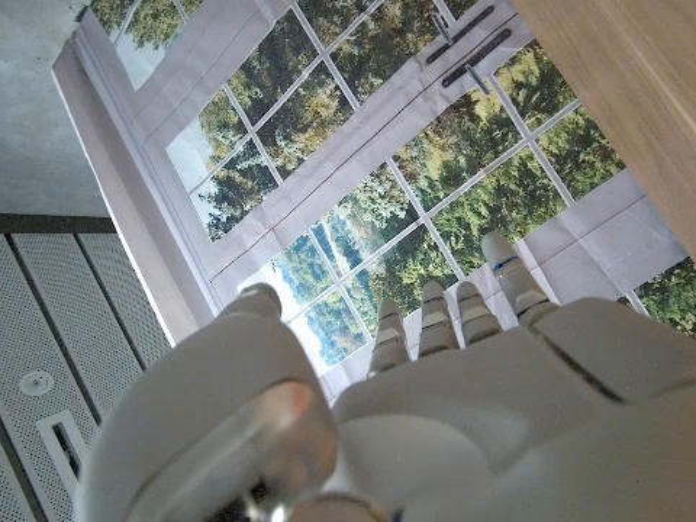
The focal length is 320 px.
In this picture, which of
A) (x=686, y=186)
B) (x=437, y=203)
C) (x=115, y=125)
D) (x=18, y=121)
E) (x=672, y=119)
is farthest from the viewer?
(x=18, y=121)

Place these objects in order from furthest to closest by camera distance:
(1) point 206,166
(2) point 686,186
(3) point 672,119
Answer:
(1) point 206,166
(2) point 686,186
(3) point 672,119

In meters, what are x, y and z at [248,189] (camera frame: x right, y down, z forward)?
(-0.195, -0.133, 0.689)

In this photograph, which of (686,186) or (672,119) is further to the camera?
(686,186)

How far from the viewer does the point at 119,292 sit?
4.849 feet

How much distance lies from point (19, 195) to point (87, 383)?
661 mm

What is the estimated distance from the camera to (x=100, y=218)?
5.231 ft

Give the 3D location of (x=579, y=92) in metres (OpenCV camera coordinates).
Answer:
(0.342, -0.229, 0.443)

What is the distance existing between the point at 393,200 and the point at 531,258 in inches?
9.67

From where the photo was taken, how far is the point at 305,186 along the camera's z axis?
0.635 m

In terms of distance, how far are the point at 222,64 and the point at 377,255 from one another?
1.598ft

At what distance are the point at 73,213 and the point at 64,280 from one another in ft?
0.981

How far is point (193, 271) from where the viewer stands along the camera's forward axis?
2.474 ft

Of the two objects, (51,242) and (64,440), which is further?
(51,242)

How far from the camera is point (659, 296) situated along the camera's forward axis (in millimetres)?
430

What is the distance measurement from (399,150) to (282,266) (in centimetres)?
30.6

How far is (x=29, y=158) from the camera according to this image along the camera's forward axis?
3.953 feet

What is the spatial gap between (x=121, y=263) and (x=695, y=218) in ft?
6.065

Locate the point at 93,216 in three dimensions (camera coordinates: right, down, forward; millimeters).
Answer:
(-1099, -175, 1571)

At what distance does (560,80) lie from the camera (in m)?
0.464

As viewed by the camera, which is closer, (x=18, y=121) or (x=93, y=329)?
(x=18, y=121)

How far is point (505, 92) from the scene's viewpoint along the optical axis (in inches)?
19.36

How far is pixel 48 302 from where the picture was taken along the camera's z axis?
1.288m
